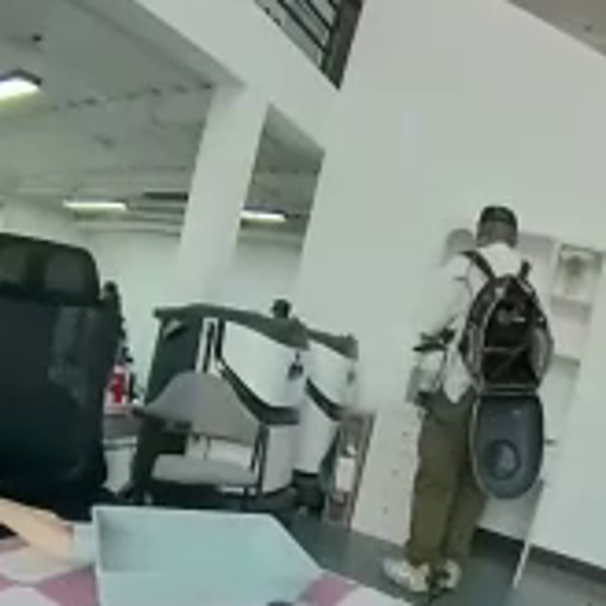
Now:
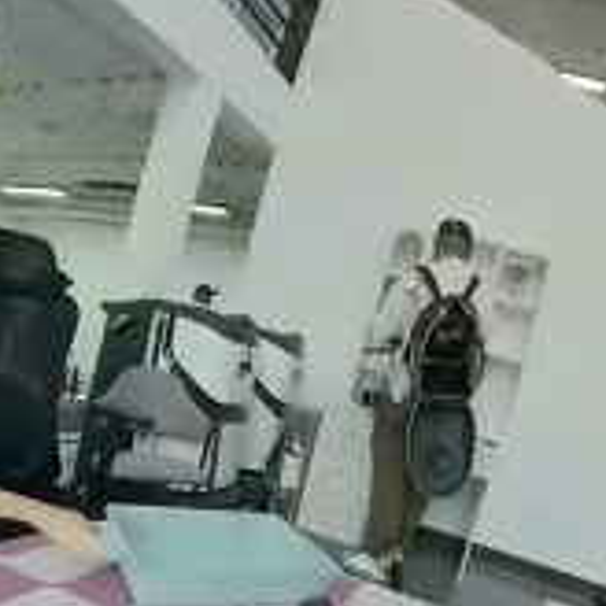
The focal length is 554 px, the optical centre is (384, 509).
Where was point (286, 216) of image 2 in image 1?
[338, 218]
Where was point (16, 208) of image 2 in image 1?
[81, 222]
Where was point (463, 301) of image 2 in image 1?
[521, 281]
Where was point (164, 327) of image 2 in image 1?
[213, 332]
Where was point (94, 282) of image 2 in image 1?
[147, 291]
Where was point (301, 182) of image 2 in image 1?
[351, 184]
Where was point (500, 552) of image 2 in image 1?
[560, 555]
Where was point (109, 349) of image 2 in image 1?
[162, 355]
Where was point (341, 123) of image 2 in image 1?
[390, 123]
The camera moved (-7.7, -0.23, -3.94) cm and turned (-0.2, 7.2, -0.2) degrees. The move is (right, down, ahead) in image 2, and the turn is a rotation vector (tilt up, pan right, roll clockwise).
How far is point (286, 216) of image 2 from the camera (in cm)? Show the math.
Same point in image 1: (338, 218)
Lens distortion: too large to triangulate
Estimated depth: about 330.5 cm
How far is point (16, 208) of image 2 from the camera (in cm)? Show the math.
Same point in image 1: (81, 222)
Lens distortion: too large to triangulate
Estimated depth: about 487.6 cm
